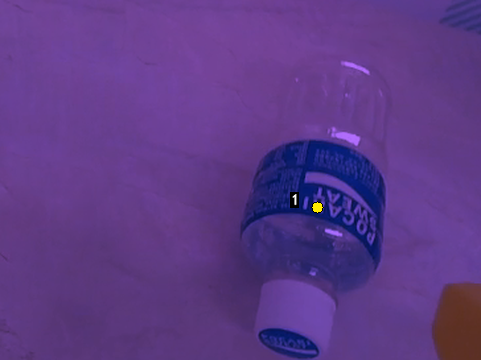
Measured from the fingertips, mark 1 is 13.9 cm away.
